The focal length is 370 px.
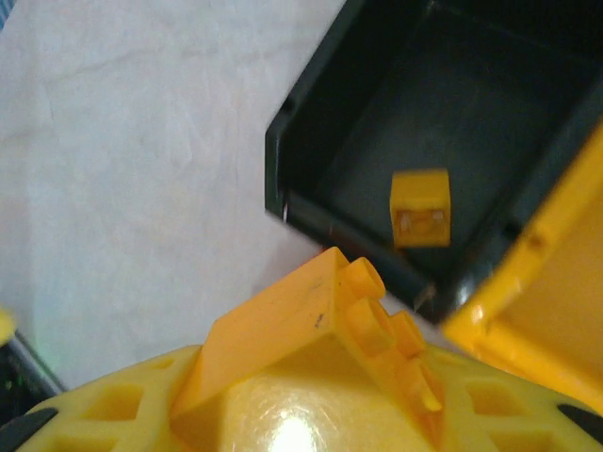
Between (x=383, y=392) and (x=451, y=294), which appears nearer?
(x=383, y=392)

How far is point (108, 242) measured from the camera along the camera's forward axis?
31.0 cm

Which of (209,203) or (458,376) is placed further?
(209,203)

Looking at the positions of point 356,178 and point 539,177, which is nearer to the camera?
point 539,177

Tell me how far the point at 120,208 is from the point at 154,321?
99 millimetres

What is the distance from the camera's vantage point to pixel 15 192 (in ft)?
1.159

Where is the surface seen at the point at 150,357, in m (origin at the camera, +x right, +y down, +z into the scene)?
(-0.115, 0.102, 0.288)

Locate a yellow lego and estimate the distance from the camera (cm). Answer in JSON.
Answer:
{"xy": [301, 326], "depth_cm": 5.9}

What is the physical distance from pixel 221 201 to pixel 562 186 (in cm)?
21.0

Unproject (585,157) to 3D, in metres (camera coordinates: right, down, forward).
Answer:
(0.108, -0.026, 0.137)

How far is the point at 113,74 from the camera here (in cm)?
32.4

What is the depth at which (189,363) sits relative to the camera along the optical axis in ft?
0.260

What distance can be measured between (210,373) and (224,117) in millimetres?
247

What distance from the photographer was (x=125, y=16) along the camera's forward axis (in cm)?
32.5

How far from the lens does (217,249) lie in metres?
0.276

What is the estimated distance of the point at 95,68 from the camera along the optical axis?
33.2 centimetres

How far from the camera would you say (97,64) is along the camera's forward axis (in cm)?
33.1

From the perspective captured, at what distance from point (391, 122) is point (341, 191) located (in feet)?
0.178

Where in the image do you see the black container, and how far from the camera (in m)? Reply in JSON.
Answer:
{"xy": [312, 159], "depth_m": 0.220}
